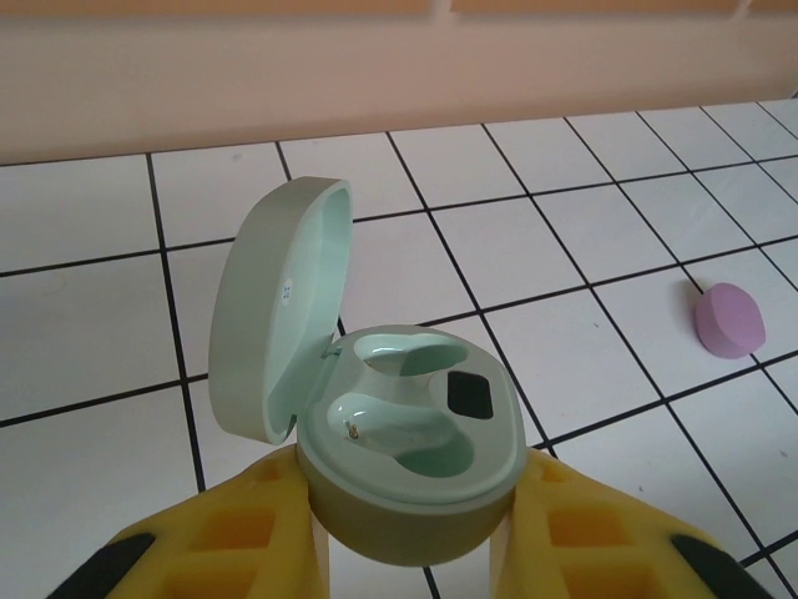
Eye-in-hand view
[request] Which one is closer to the lens, the mint green charging case at <400, 499> or the pale purple case at <730, 325>, in this image?
[reply] the mint green charging case
[request] The pale purple case at <730, 325> width?
[reply] 4.7 cm
